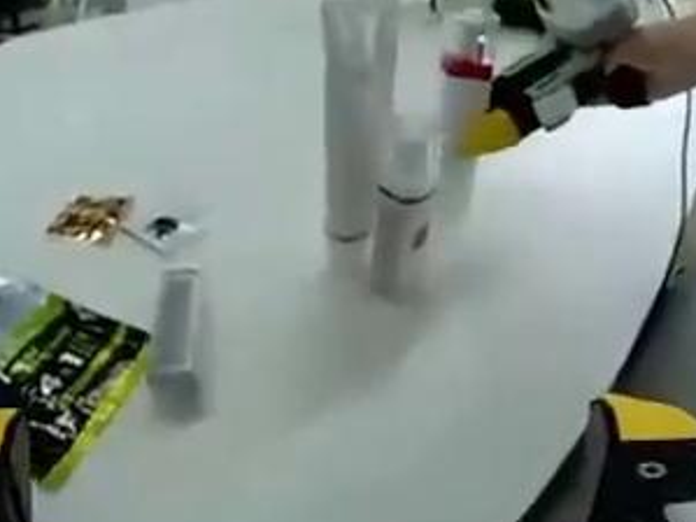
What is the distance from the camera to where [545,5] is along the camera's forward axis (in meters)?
0.32

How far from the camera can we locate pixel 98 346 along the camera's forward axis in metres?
0.28

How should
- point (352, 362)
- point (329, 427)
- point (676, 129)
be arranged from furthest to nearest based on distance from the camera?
point (676, 129), point (352, 362), point (329, 427)

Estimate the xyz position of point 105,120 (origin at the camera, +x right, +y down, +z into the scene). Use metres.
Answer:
(-0.292, -0.163, 0.525)

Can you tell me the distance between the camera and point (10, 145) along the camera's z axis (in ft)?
1.53

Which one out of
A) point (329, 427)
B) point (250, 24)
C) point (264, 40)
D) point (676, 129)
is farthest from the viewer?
point (250, 24)

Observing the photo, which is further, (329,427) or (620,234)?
(620,234)

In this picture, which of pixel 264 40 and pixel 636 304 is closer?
pixel 636 304

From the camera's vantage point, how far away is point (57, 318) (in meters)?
0.29

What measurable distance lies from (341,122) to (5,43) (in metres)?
1.00

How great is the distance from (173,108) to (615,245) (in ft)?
1.68

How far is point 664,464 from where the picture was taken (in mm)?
74

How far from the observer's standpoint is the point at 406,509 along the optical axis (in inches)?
8.78

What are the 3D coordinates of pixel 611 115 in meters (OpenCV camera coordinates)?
(0.392, -0.197, 0.629)

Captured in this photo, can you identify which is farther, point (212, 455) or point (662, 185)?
point (662, 185)

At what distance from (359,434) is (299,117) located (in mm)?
393

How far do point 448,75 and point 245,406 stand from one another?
265 millimetres

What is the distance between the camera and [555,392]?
0.28 meters

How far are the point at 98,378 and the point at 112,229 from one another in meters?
0.15

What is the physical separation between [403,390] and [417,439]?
0.03m

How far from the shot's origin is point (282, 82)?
2.066ft

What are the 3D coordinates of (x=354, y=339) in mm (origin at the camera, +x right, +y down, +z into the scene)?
(5, 49, 307)

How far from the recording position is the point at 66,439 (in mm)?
227
